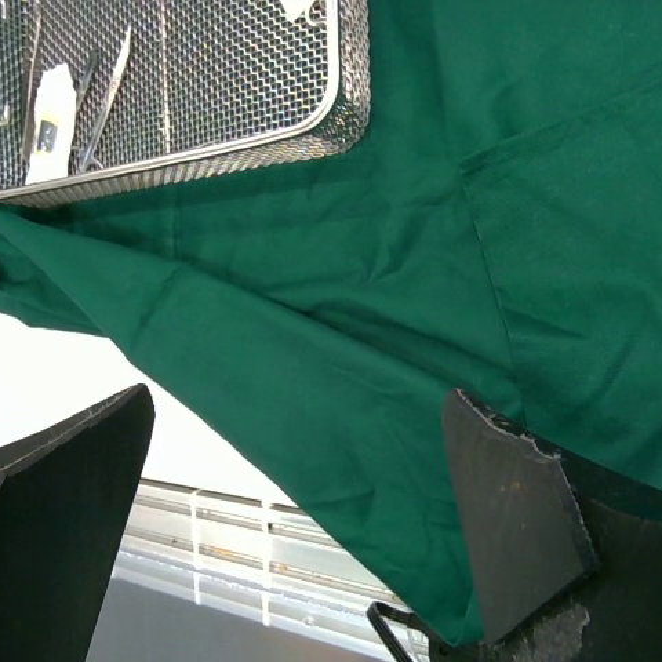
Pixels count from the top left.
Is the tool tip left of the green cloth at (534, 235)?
Yes.
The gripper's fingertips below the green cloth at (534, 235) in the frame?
Yes.
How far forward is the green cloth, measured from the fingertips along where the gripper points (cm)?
About 15.2cm.
